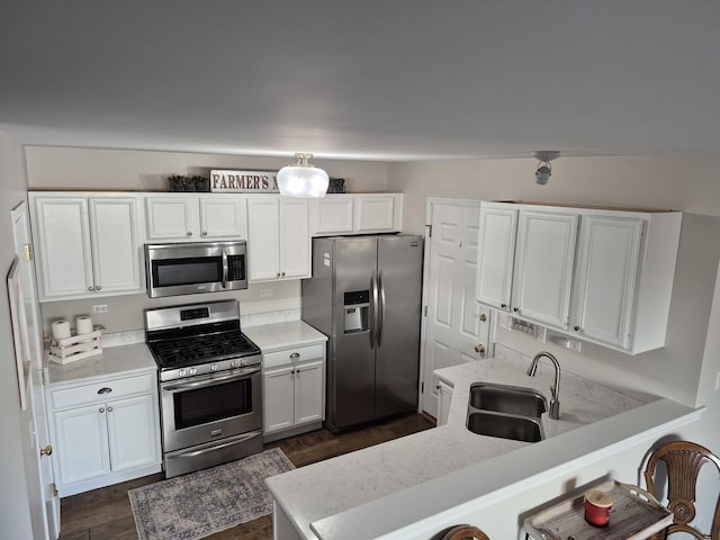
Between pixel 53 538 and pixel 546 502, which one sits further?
pixel 53 538

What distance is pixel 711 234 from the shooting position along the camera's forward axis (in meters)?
2.50

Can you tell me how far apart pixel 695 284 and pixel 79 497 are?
424 cm

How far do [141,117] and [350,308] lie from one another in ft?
10.5

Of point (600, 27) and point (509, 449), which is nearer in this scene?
point (600, 27)

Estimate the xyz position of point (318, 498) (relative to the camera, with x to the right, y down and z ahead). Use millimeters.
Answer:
(-178, 990, 2080)

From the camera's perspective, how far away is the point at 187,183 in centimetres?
380

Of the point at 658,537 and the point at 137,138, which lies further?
the point at 658,537

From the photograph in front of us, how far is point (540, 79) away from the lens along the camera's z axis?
0.65 meters

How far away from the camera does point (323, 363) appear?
4.36 meters

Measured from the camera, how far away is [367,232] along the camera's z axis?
4.71 metres

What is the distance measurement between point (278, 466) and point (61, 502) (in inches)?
60.8

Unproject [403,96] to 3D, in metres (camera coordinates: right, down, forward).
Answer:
(0.07, -0.29, 0.81)

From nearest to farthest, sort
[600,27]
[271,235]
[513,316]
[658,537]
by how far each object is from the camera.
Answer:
[600,27]
[658,537]
[513,316]
[271,235]

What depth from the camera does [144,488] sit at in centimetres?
358

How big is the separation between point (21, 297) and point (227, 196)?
201 centimetres

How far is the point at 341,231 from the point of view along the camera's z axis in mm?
4547

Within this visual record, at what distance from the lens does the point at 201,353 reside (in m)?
3.83

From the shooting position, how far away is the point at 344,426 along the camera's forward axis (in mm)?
4434

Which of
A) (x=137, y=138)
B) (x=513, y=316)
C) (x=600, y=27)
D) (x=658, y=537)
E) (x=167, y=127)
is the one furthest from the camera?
(x=513, y=316)

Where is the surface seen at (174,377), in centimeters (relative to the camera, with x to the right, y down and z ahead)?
(-139, 81, 361)

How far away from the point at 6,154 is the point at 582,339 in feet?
9.91

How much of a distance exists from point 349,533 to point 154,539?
80.0 inches
